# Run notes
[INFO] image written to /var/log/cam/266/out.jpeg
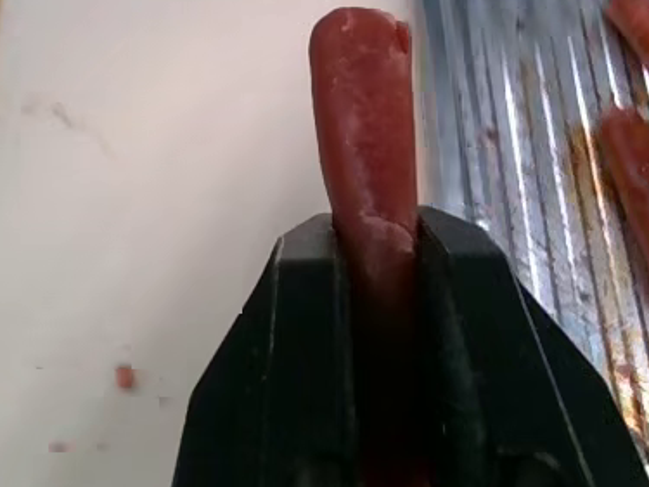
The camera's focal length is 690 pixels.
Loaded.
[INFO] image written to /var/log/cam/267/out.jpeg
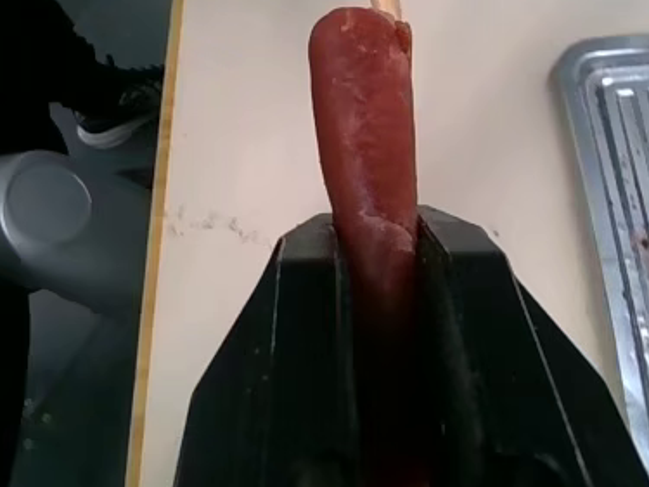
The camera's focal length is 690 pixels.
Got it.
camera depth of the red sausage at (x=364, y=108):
0.09 m.
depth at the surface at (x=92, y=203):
0.44 m.
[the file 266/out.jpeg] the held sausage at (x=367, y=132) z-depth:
0.09 m.
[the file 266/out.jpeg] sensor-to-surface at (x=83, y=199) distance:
0.24 m.
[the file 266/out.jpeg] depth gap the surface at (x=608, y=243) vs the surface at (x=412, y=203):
0.12 m.
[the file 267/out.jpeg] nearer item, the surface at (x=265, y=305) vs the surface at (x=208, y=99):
The surface at (x=265, y=305).
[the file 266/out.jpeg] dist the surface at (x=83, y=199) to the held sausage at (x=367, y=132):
0.18 m.
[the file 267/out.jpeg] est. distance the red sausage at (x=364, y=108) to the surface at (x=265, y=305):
0.03 m.
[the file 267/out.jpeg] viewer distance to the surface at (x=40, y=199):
0.42 m.
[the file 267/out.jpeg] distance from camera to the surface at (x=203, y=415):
0.06 m.
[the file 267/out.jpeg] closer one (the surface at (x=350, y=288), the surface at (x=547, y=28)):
The surface at (x=350, y=288).
